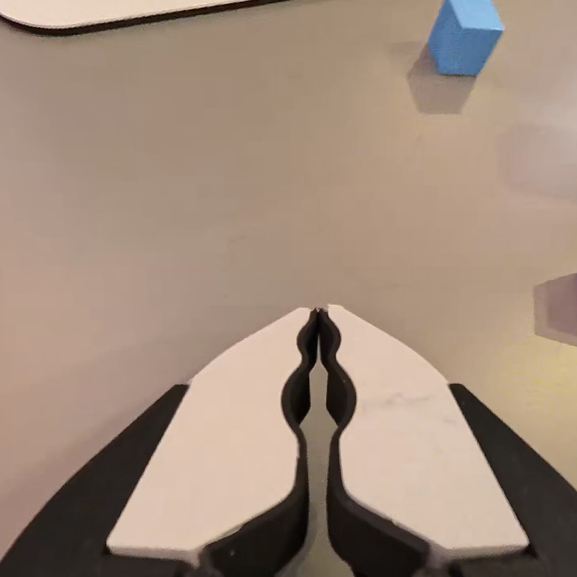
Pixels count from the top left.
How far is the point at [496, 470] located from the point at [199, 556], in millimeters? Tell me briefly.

The actual distance between the point at [496, 470] and the point at [199, 556] is close to 50mm.

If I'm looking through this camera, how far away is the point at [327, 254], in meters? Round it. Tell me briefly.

The estimated depth of the point at [327, 254] from the camera is 0.19m.

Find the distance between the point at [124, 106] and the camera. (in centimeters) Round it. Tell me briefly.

The point at [124, 106] appears at a camera distance of 21cm.

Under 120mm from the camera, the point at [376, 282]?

No.

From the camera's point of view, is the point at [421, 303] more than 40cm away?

No.

